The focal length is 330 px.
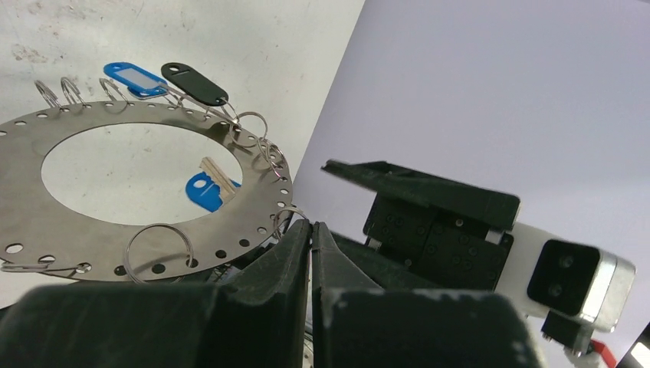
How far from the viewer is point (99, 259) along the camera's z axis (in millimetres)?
126

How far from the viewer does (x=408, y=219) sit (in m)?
0.22

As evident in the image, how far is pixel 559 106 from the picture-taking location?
73.3cm

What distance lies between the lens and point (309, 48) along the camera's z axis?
24.57 inches

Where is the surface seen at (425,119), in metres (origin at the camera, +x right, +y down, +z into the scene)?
(0.253, -0.169, 0.824)

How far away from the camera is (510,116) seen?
765 millimetres

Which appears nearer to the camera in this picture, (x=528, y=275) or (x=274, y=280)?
(x=274, y=280)

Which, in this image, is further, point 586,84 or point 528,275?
point 586,84

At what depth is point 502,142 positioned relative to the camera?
77.4 centimetres

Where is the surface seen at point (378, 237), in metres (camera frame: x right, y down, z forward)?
(0.037, 0.033, 0.226)

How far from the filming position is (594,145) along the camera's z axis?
0.72 meters

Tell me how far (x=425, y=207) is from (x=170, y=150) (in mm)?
325

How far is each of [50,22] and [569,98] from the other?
892mm

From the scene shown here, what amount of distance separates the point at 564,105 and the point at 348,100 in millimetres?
496

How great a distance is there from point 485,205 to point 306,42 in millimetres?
514

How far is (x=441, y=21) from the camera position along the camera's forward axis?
0.80 m

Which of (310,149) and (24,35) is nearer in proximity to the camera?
(24,35)
